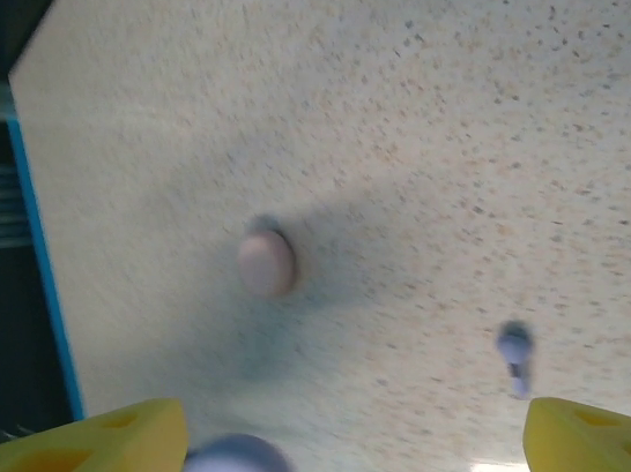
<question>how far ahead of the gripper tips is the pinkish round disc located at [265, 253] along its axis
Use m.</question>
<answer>0.21 meters</answer>
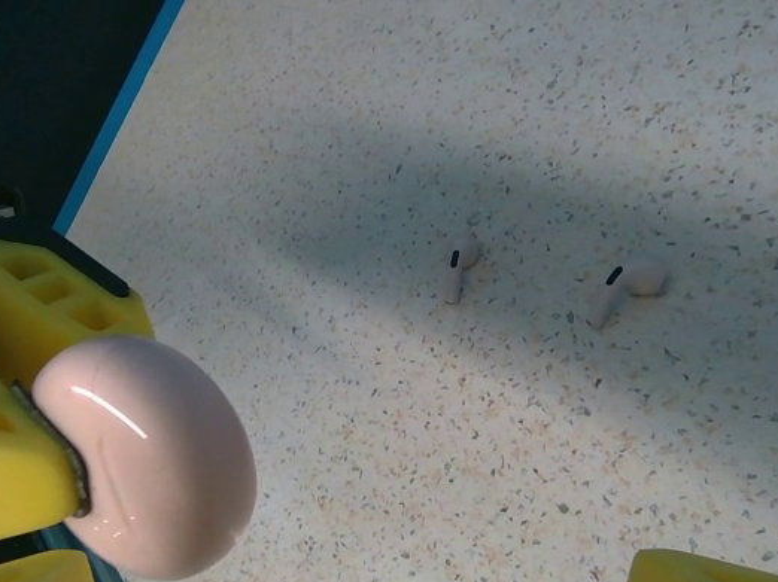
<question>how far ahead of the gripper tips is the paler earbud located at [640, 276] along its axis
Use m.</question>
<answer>0.13 meters</answer>
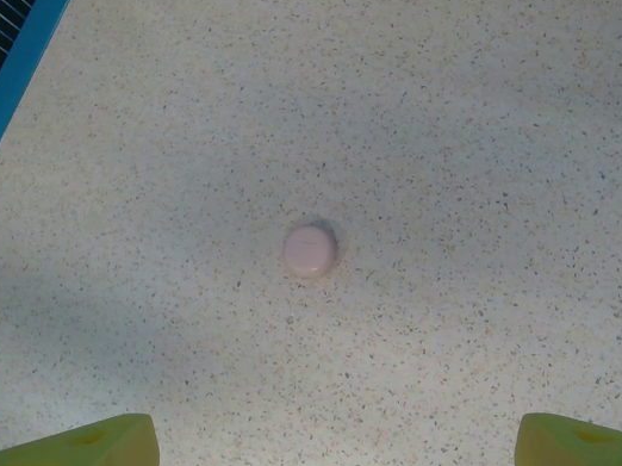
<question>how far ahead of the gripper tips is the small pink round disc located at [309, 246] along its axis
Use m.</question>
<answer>0.31 meters</answer>
